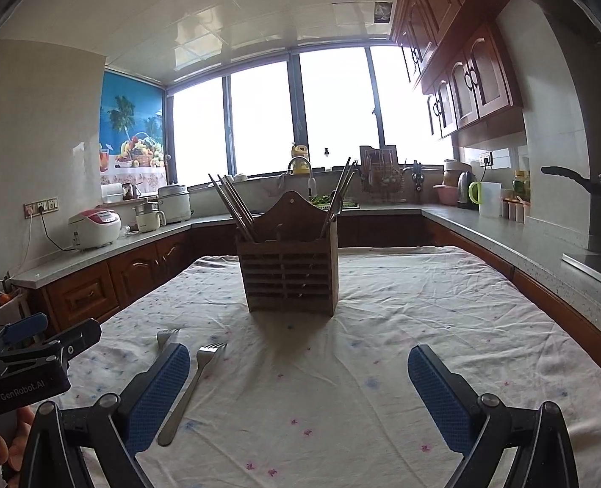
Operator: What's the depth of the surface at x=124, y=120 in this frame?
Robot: Close to 1.7 m.
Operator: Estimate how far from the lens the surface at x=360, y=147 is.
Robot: Roughly 1.8 m.
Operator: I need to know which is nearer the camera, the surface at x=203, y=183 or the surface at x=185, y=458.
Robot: Looks like the surface at x=185, y=458.
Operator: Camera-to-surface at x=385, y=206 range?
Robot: Close to 1.5 m.
